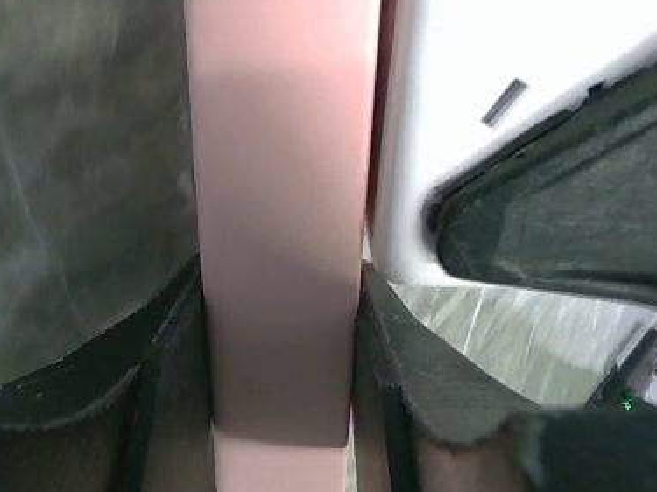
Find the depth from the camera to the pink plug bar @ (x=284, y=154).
10.2cm
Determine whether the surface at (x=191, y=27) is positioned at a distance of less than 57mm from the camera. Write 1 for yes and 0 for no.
0
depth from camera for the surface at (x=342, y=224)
10.9cm
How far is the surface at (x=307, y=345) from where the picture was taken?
12.4cm
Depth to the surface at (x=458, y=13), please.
8.9cm
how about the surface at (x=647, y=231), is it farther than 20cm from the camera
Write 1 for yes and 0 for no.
0
